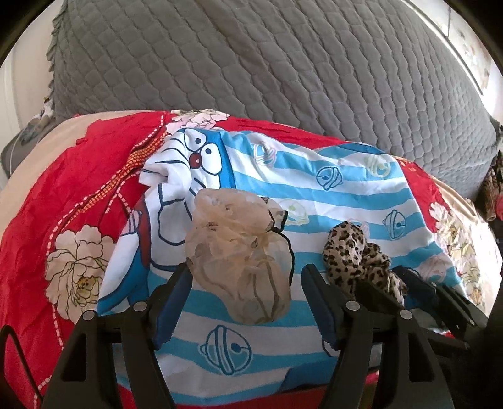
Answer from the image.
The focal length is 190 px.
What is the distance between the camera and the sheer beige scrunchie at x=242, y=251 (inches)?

4 inches.

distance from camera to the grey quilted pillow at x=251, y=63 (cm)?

31 centimeters.

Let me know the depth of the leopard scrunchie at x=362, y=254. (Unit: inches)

6 inches.

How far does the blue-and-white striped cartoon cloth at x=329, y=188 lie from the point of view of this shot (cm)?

22 centimeters.

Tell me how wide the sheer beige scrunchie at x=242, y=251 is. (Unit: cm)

6 centimeters.

